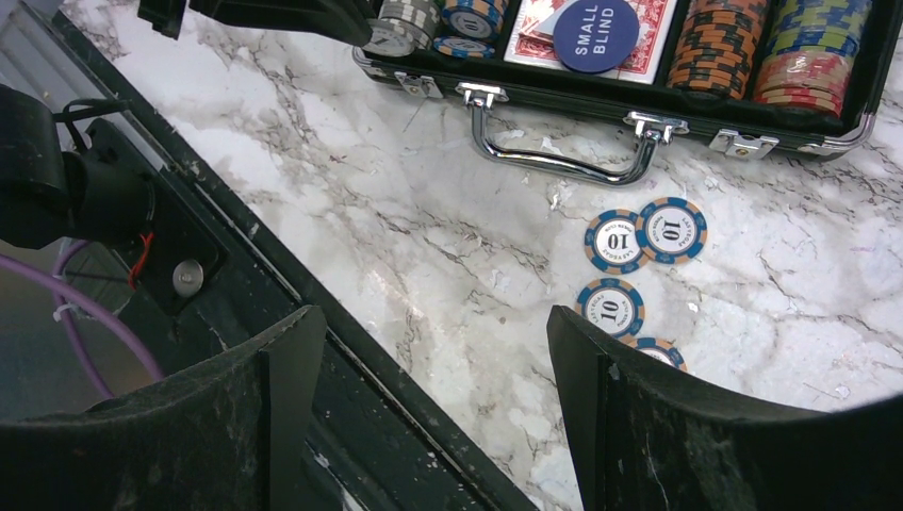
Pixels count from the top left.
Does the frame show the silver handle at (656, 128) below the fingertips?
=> No
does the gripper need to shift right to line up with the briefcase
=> Yes
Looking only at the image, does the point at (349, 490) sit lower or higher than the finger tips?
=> Lower
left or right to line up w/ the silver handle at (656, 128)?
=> Right
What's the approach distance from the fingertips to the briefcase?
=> 127 mm
